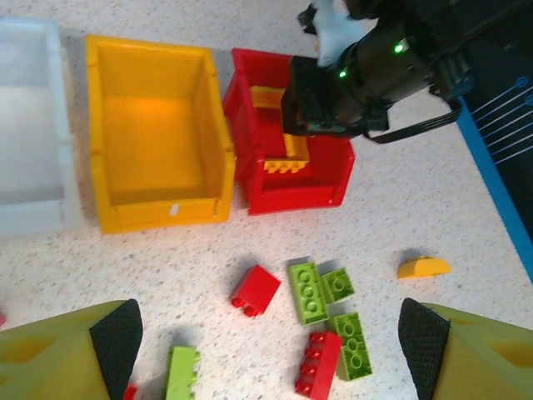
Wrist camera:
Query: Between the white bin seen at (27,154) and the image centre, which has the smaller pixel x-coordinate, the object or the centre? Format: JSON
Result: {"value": "the object"}
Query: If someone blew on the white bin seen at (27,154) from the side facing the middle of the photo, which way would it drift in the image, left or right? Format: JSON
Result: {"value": "left"}
